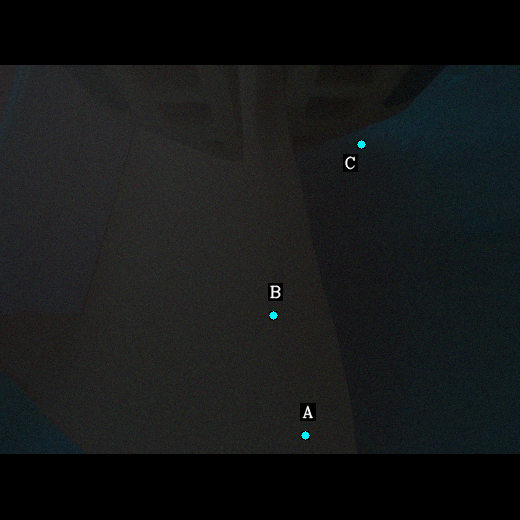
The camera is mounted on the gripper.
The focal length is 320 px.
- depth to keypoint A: 12.2 cm
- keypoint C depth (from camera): 13.8 cm
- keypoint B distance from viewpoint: 14.0 cm
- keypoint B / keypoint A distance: 4.9 cm
